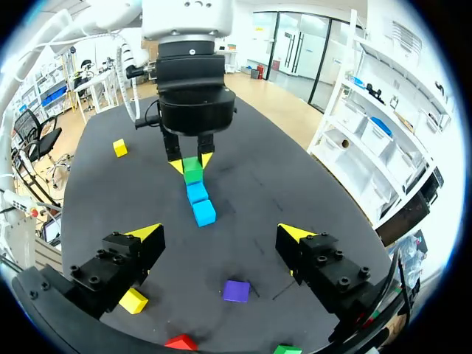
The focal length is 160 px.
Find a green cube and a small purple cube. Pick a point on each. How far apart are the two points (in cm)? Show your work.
Green cube: pixel (192, 167), depth ~ 25.3 cm
Small purple cube: pixel (237, 290), depth ~ 15.9 cm
Offset across the image ~ 17.5 cm
Depth offset = 25.3 - 15.9 = 9.4 cm
Distance = sqrt(offset across the image**2 + depth offset**2) = sqrt(17.5**2 + 9.4**2) = 19.9 cm
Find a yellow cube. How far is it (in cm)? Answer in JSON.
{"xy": [119, 145], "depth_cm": 32.2}
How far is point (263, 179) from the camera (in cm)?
33.5
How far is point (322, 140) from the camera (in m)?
1.343
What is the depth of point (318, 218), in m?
0.276
